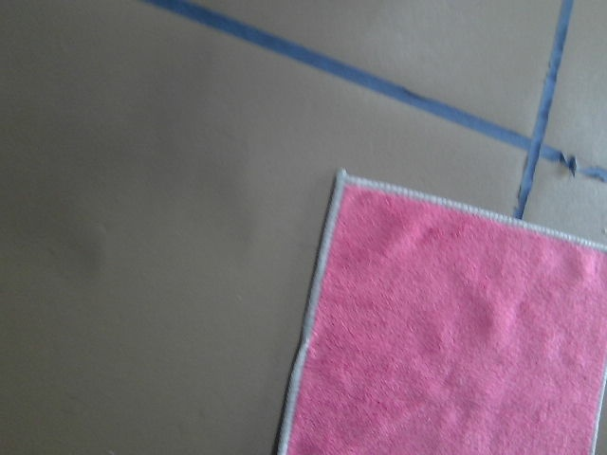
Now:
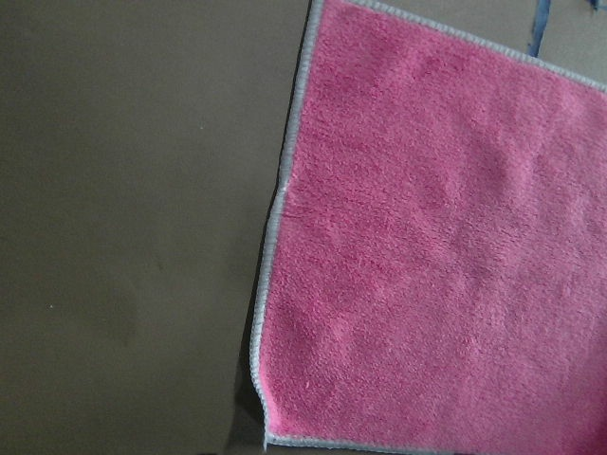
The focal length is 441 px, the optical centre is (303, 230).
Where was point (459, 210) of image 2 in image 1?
[452, 354]
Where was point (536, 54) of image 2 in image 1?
[521, 216]
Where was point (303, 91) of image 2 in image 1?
[324, 263]
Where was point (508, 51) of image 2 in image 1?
[497, 216]
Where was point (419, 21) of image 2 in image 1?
[423, 198]
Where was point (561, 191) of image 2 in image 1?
[539, 331]
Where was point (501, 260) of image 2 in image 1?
[487, 393]
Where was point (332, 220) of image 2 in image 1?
[345, 369]
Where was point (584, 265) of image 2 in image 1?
[559, 393]
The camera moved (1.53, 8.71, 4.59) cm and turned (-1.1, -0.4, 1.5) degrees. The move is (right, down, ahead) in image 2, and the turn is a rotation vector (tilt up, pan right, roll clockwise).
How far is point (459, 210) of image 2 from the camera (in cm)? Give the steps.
Match in image 1: (452, 354)
Lens distortion: small
With the camera's turn undone = (452, 354) rotated by (1.1, 0.4, -1.5) degrees = (458, 341)
Parallax in y = 341 - 210 = 131 px
Pixels from centre = 341 - 230 = 111 px
Depth = (focal length * move down - pixels from centre * move ahead) / parallax = (441 * 8.71 - 111 * 4.59) / 131 = (3841.11 - 509.49) / 131 = 3331.62 / 131 = 25.4 cm
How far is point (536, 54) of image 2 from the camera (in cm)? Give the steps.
Match in image 1: (521, 216)
Lens distortion: small
With the camera's turn undone = (521, 216) rotated by (1.1, 0.4, -1.5) degrees = (524, 202)
Parallax in y = 202 - 54 = 148 px
Pixels from centre = 202 - 230 = -28 px
Depth = (focal length * move down - pixels from centre * move ahead) / parallax = (441 * 8.71 - (-28) * 4.59) / 148 = (3841.11 - (-128.52)) / 148 = 3969.63 / 148 = 26.8 cm
